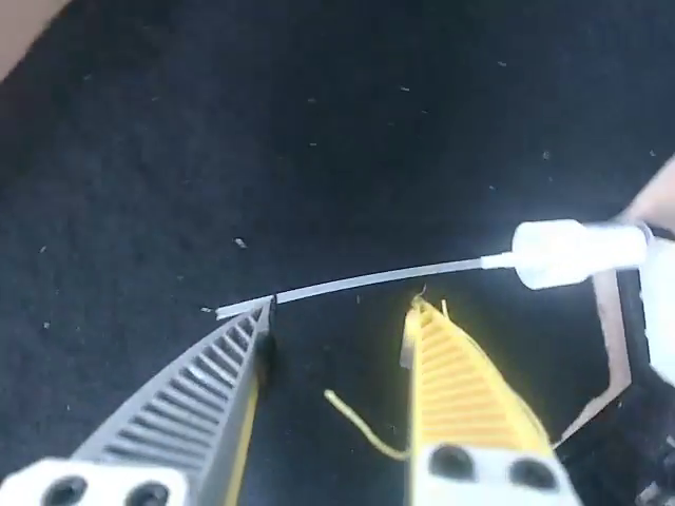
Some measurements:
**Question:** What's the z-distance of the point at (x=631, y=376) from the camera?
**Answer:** 18.7 centimeters

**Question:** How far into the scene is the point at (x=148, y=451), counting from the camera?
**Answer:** 8.1 centimeters

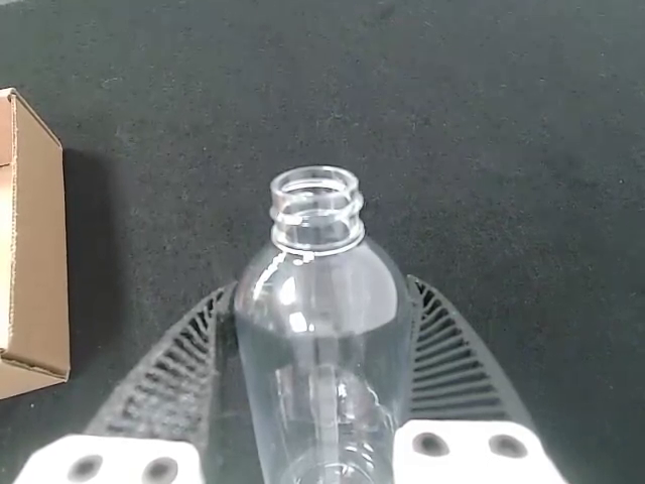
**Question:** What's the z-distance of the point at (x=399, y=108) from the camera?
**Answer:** 28.9 centimeters

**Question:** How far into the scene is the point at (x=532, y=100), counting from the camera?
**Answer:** 28.2 centimeters

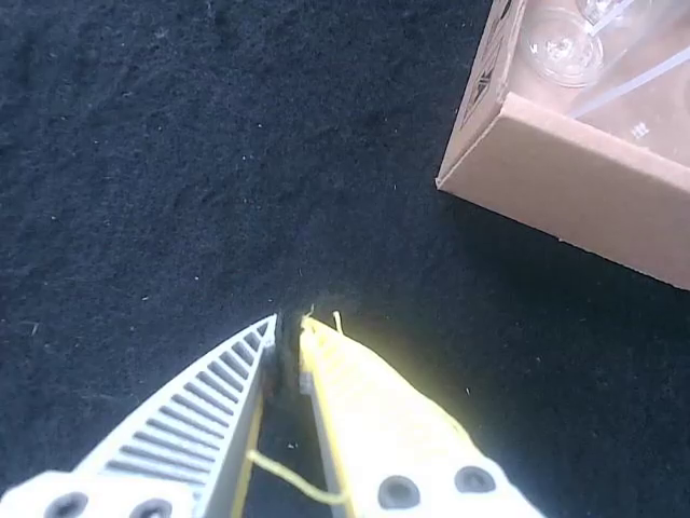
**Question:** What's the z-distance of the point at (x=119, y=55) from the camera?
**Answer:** 17.8 centimeters

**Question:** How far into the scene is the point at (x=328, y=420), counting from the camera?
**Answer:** 9.7 centimeters

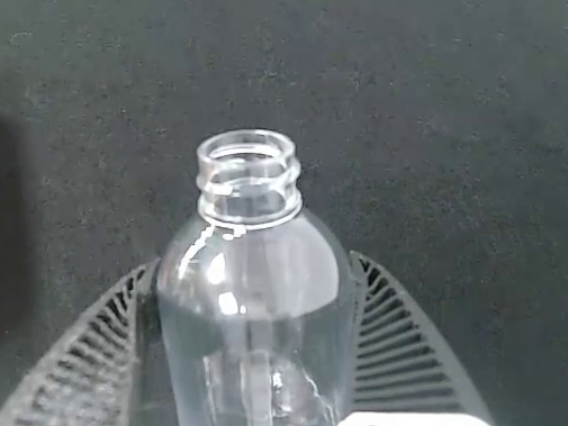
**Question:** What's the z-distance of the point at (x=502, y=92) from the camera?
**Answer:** 27.8 centimeters

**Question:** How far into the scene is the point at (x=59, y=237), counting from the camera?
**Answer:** 25.1 centimeters

